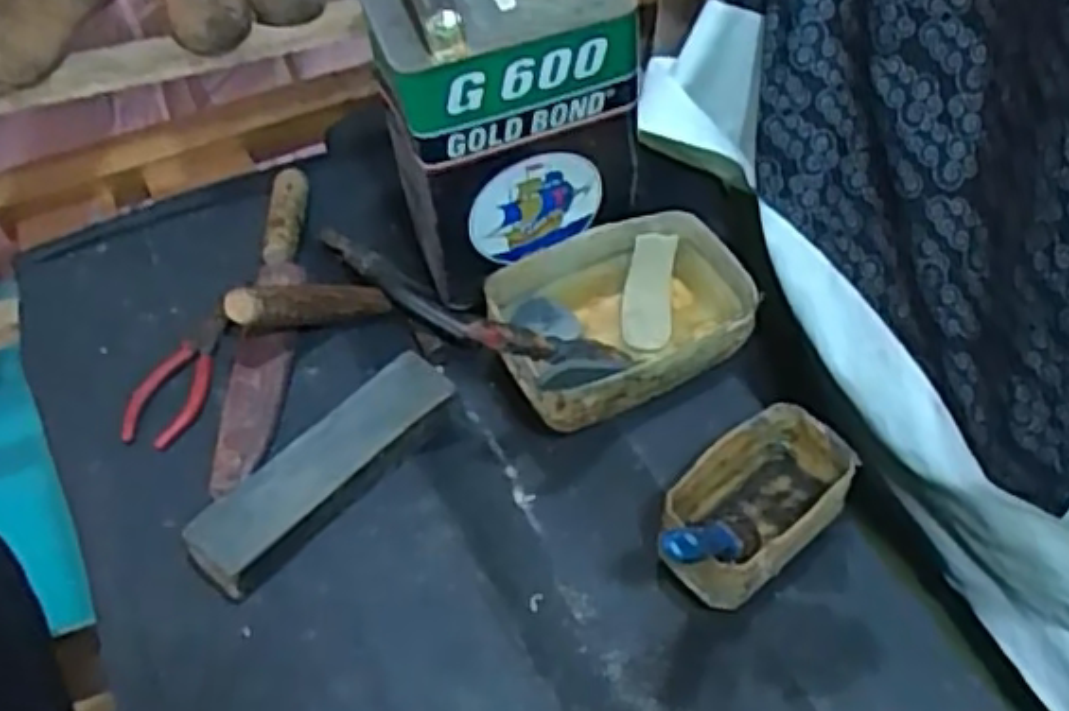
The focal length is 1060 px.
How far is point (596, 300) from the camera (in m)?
0.723
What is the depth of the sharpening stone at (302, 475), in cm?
69.6
